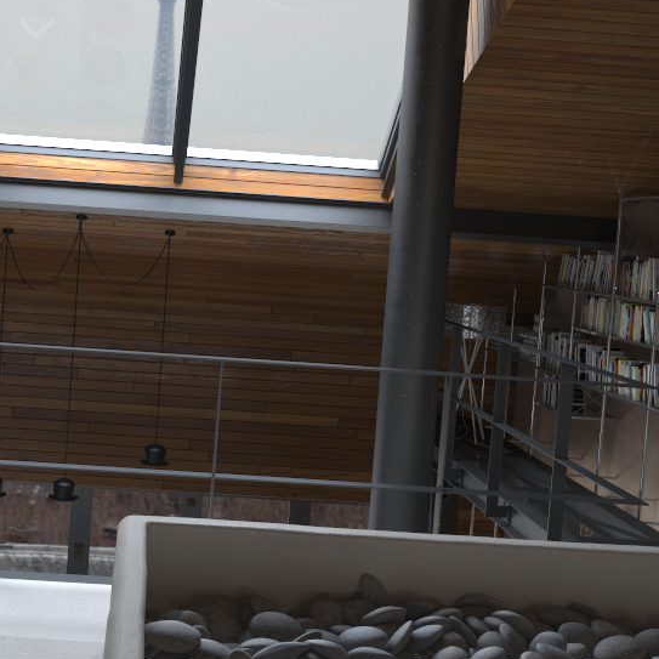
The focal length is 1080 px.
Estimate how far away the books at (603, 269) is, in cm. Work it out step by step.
Edges: (606, 252), (598, 290)
Real size ≈ 25.1 cm
Apparent size = √((606 − 598)² + (290 − 252)²) = 39 px
Depth = focal length × real size / apparent size = 1080 × 25.1 / 39 = 695.1 cm
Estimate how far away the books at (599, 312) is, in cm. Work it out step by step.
Edges: (581, 314), (618, 314)
Real size ≈ 23.7 cm
Apparent size = 618 − 581 = 37 px
Depth = focal length × real size / apparent size = 1080 × 23.7 / 37 = 691.8 cm
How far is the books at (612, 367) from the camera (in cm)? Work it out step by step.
Edges: (611, 349), (613, 392)
Real size ≈ 26.7 cm
Apparent size = √((613 − 611)² + (392 − 349)²) = 43 px
Depth = focal length × real size / apparent size = 1080 × 26.7 / 43 = 670.6 cm
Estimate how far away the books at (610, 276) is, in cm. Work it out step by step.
Edges: (609, 253), (610, 292)
Real size ≈ 24.2 cm
Apparent size = √((610 − 609)² + (292 − 253)²) = 39 px
Depth = focal length × real size / apparent size = 1080 × 24.2 / 39 = 670.2 cm
